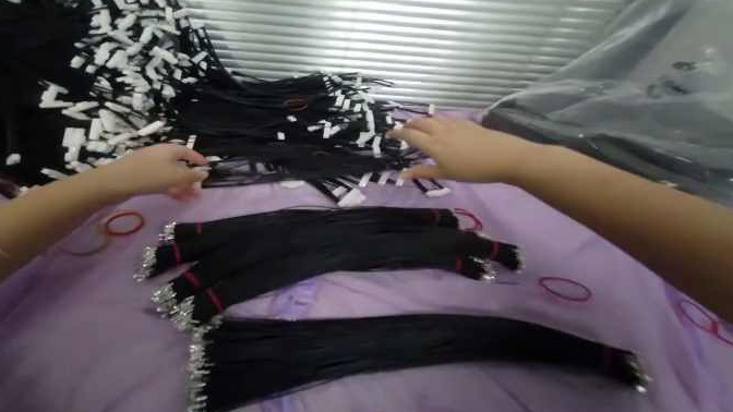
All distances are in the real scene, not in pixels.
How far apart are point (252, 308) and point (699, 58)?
592 mm

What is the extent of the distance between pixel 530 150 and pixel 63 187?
35.7cm

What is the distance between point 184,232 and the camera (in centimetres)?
30.8

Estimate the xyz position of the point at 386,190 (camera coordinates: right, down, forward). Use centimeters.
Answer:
(2.3, -2.7, 45.4)

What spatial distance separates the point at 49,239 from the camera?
0.21 metres

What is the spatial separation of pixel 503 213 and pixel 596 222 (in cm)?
16.6

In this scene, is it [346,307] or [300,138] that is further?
[300,138]

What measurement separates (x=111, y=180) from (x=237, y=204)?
0.506 feet

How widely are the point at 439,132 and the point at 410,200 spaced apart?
0.411 ft

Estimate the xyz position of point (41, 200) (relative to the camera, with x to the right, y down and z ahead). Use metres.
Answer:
(-0.220, -0.001, 0.197)

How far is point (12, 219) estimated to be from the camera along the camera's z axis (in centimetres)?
18.8

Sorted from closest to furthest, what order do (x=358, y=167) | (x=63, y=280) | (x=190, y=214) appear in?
(x=63, y=280) < (x=190, y=214) < (x=358, y=167)

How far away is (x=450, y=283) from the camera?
365 millimetres

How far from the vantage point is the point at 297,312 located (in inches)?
11.48

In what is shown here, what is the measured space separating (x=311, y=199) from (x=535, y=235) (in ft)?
0.82

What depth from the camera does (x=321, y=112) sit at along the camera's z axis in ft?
1.65

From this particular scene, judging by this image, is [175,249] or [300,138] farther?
[300,138]

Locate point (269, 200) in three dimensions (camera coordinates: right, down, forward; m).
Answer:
(-0.114, -0.008, 0.395)

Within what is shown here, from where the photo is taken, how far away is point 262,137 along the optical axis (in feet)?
1.51

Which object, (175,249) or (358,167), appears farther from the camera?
(358,167)

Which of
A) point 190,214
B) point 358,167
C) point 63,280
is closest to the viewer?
point 63,280

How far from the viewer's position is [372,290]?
1.103ft

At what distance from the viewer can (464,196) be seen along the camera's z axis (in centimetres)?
47.3
